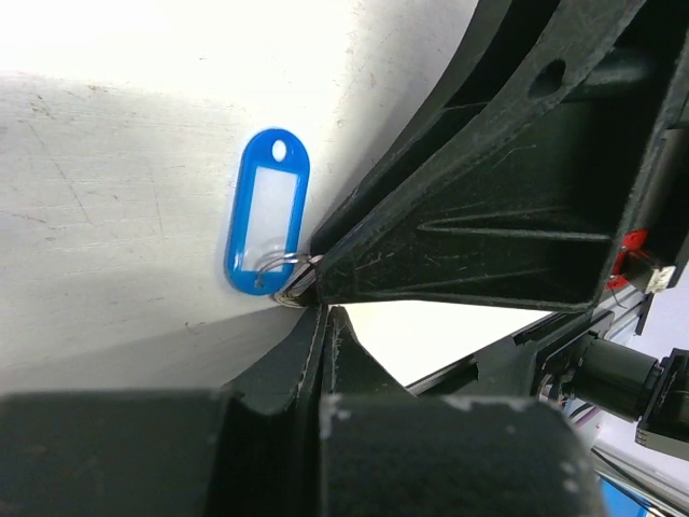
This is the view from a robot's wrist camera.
what depth is the spot at (684, 134) at
(1) 0.099 m
(2) 0.168 m
(3) 0.059 m
(4) 0.285 m
Answer: 1
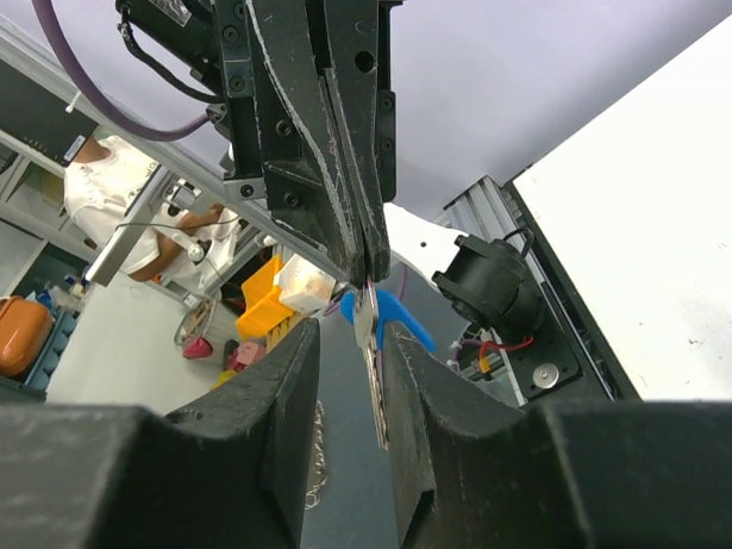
what depth is the spot at (151, 230) at
(1) 1.333 m
(2) 2.528 m
Answer: 1
